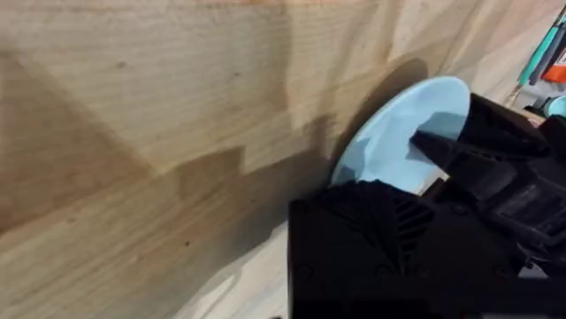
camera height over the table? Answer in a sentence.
It's 7.1 cm up.
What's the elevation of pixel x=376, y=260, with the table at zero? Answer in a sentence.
It's 5.7 cm up.
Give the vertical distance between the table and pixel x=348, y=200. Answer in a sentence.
It's 3.2 cm up.
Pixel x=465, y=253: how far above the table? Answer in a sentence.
Its height is 7.7 cm.
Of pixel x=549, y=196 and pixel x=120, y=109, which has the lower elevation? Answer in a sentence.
It's pixel x=120, y=109.
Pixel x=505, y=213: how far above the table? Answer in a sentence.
Its height is 8.6 cm.
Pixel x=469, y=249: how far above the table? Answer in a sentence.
Its height is 7.7 cm.
